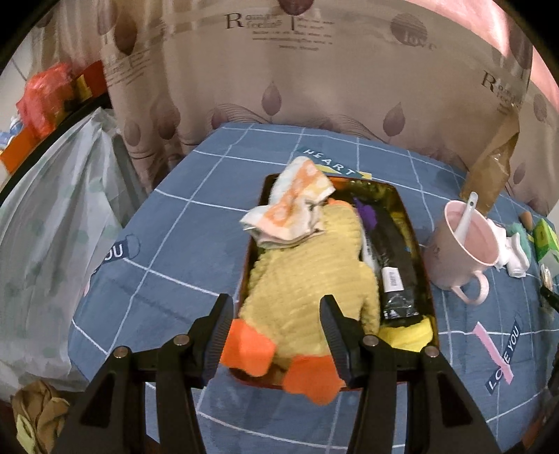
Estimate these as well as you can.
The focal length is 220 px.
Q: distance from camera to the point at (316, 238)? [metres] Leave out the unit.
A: 0.180
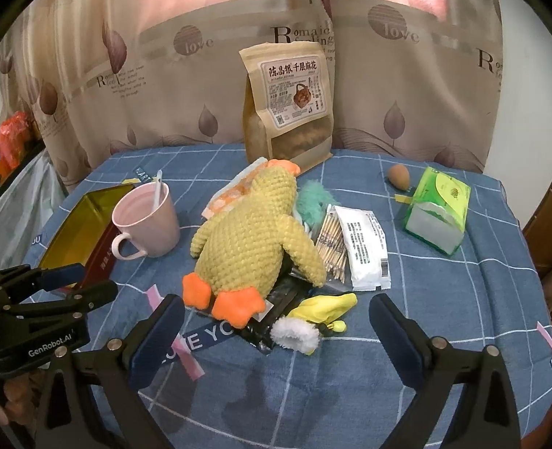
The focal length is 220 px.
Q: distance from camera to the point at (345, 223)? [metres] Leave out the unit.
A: 0.259
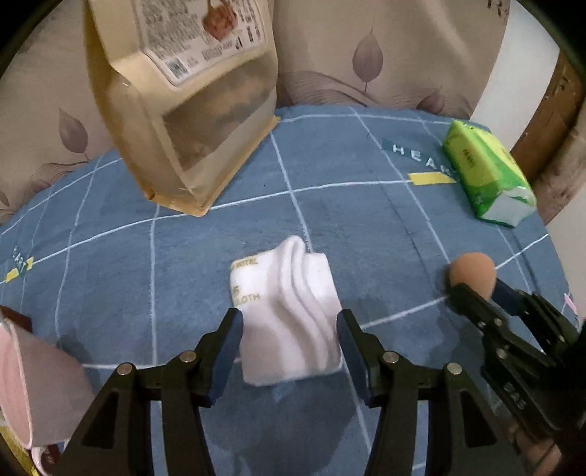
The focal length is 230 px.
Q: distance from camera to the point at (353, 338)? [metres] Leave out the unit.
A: 0.089
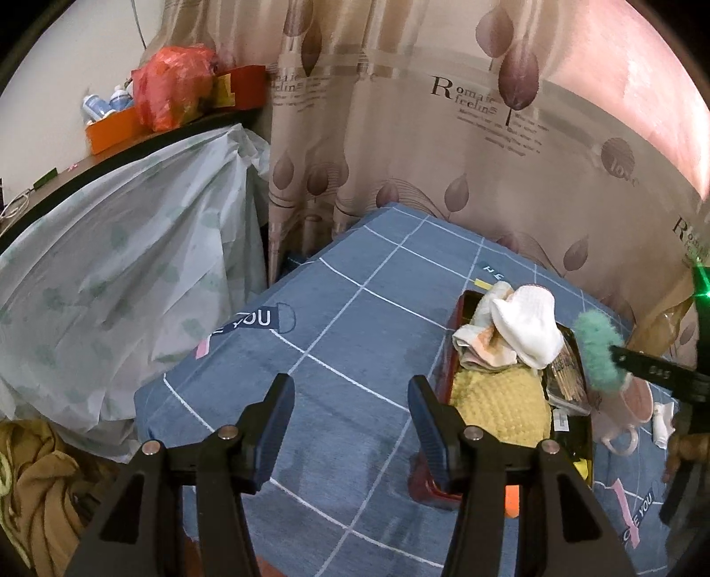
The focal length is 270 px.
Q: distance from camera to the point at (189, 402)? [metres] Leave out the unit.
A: 0.217
